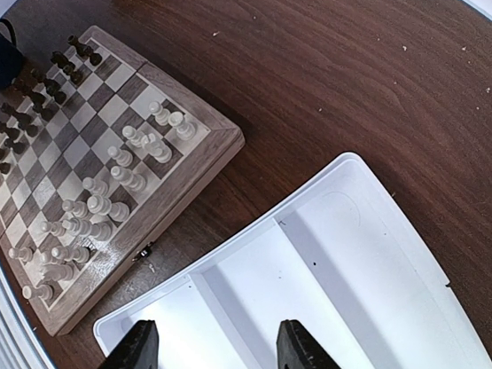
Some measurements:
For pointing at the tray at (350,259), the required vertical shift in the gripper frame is down.
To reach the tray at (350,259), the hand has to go right.
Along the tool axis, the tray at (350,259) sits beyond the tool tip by 0.120 meters.
